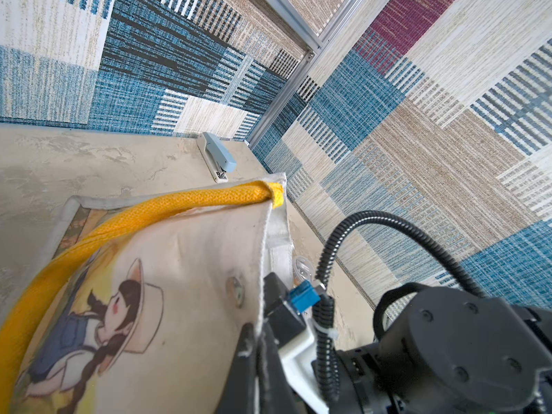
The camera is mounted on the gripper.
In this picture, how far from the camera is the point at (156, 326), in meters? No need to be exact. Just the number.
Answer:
0.12
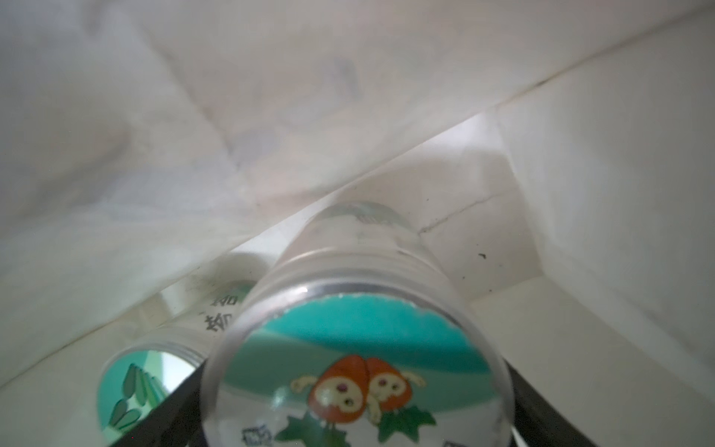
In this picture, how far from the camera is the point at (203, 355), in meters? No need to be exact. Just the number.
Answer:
0.13
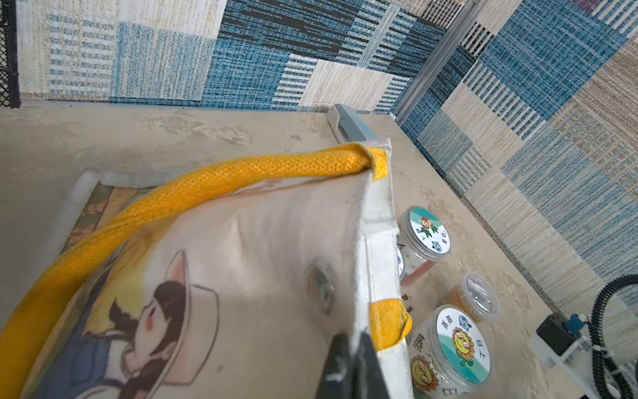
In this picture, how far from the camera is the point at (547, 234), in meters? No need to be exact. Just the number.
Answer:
0.66
